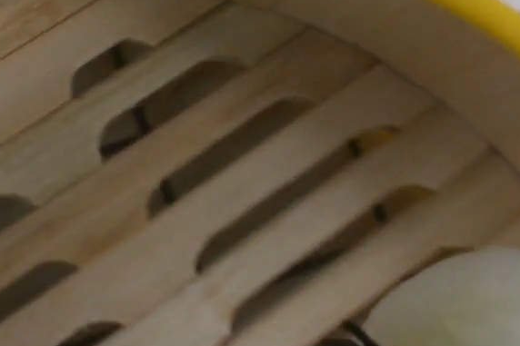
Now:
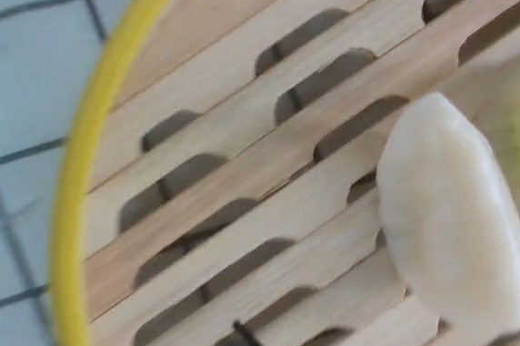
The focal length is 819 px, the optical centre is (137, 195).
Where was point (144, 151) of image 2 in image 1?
out of view
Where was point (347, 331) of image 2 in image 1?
out of view
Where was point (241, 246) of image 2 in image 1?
out of view
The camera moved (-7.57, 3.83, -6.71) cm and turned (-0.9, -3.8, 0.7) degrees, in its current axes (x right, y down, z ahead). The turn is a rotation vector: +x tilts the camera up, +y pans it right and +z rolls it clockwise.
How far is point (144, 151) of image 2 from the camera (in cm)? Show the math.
In image 1: out of view, so can't triangulate
Estimated depth: about 22.7 cm
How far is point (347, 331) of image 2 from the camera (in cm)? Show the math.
In image 1: out of view, so can't triangulate
Estimated depth: about 23.0 cm
